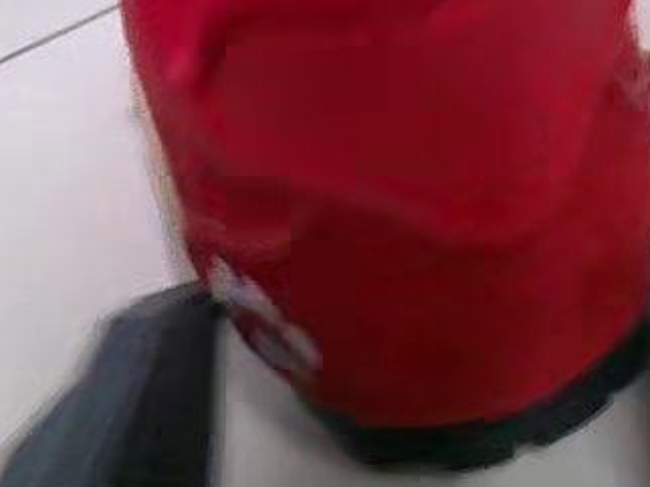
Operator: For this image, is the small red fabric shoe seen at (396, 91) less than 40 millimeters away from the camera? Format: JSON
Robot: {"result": false}
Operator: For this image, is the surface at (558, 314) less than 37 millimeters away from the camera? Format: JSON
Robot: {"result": false}
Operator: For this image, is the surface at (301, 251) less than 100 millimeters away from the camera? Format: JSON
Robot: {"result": true}
